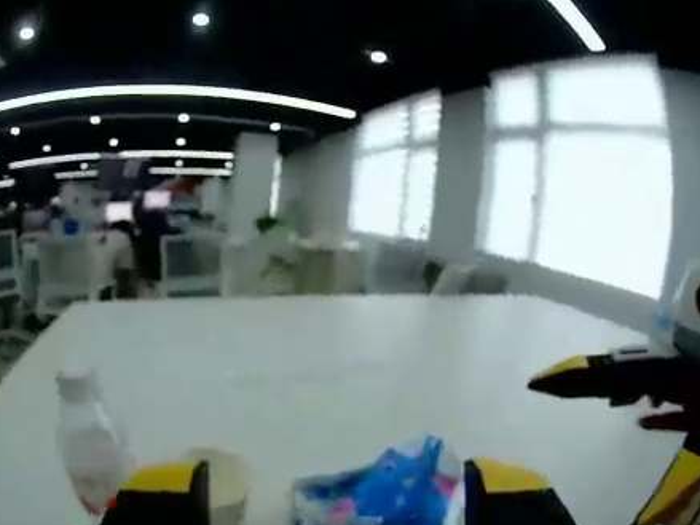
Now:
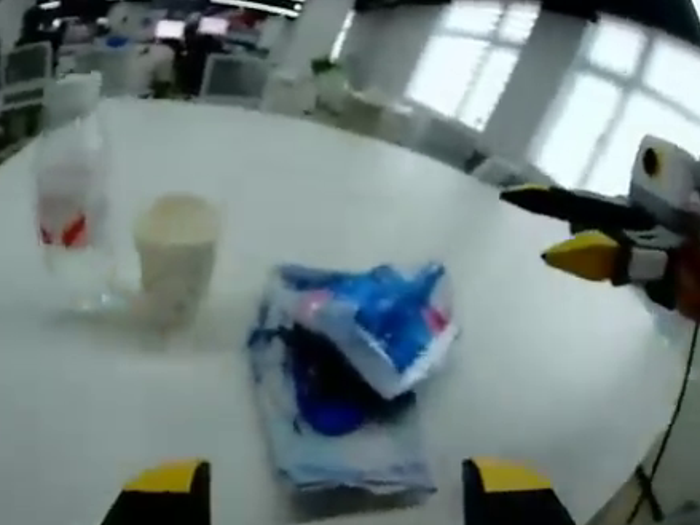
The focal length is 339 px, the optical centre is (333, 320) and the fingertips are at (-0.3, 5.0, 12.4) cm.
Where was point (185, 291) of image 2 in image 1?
out of view
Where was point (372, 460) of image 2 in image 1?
out of view
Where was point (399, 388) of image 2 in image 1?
out of view
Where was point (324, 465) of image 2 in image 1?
out of view
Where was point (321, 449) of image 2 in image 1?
out of view
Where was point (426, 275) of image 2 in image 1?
[428, 452]
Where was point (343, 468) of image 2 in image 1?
out of view
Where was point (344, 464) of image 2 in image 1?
out of view
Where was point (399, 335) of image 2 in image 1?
[421, 514]
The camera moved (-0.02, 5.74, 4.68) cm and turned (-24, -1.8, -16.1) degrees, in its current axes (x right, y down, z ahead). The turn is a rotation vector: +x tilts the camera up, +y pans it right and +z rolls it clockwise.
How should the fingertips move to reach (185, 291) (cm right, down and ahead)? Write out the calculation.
Same point in image 1: out of view, so can't triangulate
Depth ≈ 22.1 cm
Right of the camera ≈ -10.3 cm
Down from the camera ≈ -2.0 cm
From the fingertips = (right, down, depth) - fingertips = (-10.3, -2.0, 22.1) - (-0.3, 5.0, 12.4) = (-10.0, -7.0, 9.7) cm
If I closed now, would that point be between the fingertips? no
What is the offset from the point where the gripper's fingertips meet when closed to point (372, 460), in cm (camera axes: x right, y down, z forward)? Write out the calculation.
Same point in image 1: out of view, so can't triangulate
Depth ≈ 20.9 cm
Right of the camera ≈ 2.6 cm
Down from the camera ≈ 9.2 cm
From the fingertips = (right, down, depth) - fingertips = (2.6, 9.2, 20.9) - (-0.3, 5.0, 12.4) = (2.9, 4.2, 8.5) cm
If I closed now, would that point be between the fingertips? no
